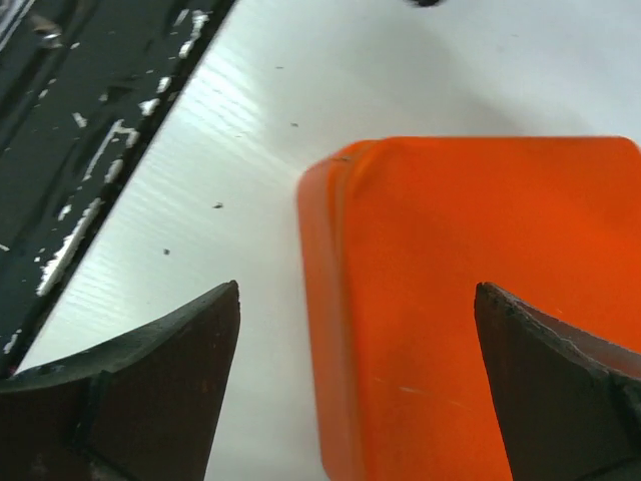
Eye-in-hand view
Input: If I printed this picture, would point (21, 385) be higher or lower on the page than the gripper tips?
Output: Lower.
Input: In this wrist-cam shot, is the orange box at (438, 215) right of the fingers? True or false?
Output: True.
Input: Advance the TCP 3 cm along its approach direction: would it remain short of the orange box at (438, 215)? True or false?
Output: True.
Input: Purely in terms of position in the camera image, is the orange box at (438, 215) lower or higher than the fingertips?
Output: Higher.
